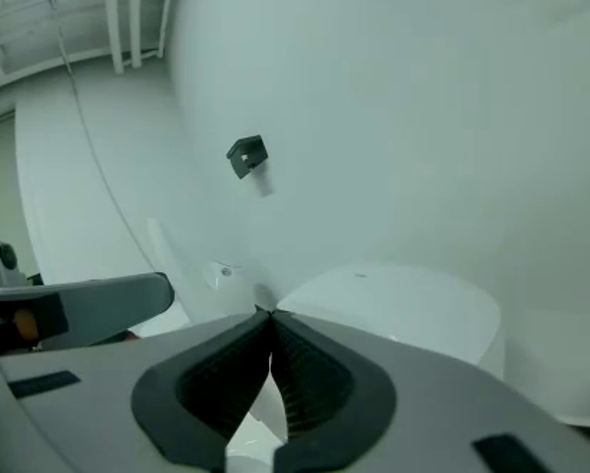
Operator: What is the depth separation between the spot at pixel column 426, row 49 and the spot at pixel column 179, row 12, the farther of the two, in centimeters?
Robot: Approx. 63.0 centimetres
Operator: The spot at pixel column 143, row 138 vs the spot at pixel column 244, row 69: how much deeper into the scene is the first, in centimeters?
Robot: Approx. 78.5 centimetres
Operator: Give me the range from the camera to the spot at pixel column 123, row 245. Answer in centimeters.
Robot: Approx. 141.9 centimetres
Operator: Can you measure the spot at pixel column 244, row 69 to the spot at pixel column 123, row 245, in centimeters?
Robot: Approx. 156.7 centimetres
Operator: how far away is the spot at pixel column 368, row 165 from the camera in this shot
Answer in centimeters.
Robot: Approx. 50.1 centimetres
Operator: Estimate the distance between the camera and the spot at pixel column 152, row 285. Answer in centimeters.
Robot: Approx. 11.3 centimetres
